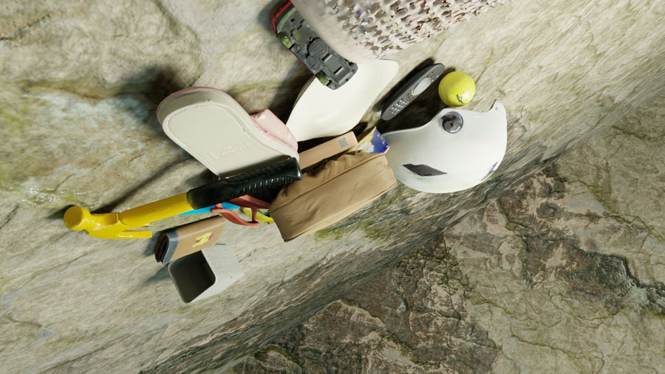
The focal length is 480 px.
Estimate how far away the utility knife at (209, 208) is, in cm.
79.8
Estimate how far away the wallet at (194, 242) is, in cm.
85.0
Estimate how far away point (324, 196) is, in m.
0.719
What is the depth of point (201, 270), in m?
0.913
